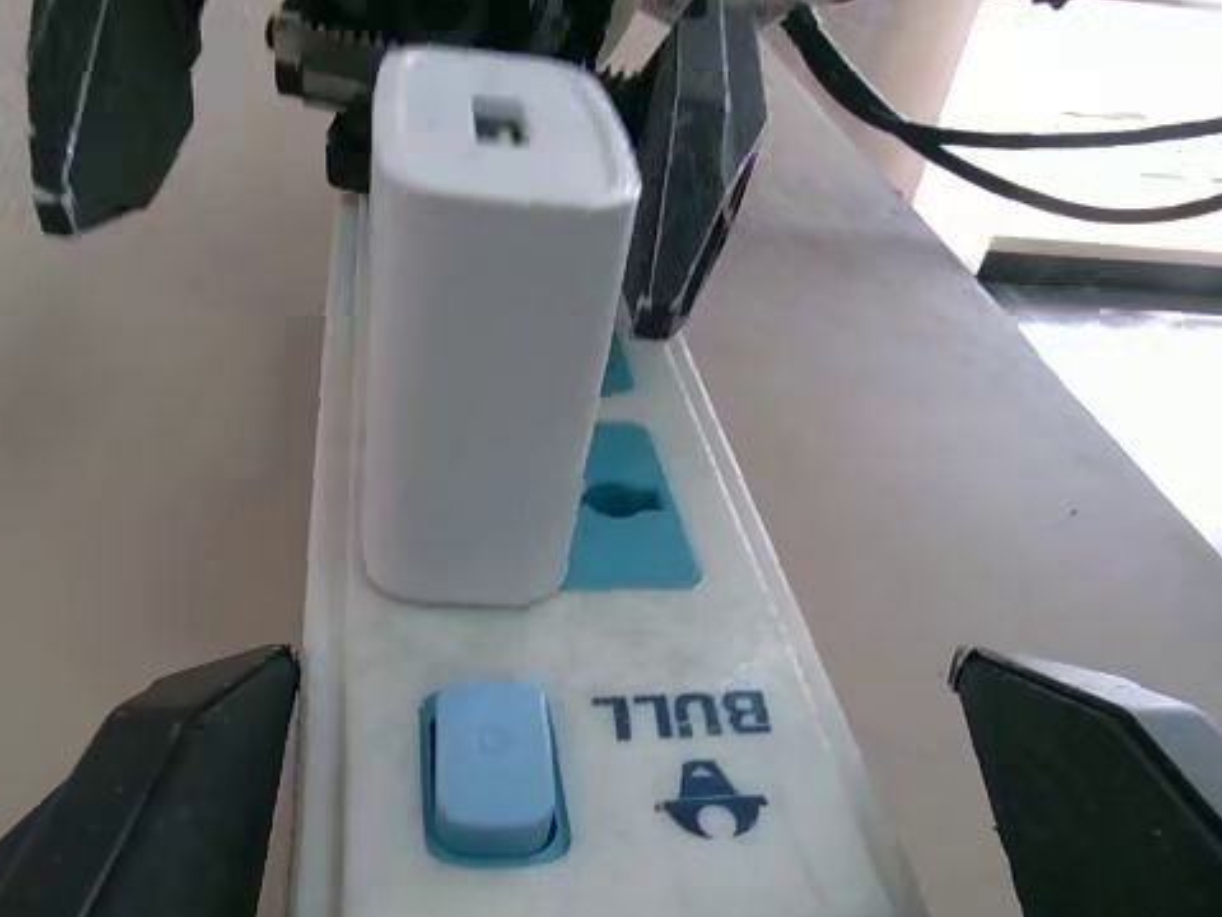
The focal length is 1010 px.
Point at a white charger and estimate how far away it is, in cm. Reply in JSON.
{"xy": [487, 319], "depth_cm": 9.0}
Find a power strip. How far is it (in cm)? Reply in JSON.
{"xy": [731, 829], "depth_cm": 9.4}
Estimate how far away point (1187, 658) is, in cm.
16.8
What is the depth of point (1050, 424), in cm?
21.6
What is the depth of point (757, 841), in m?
0.093
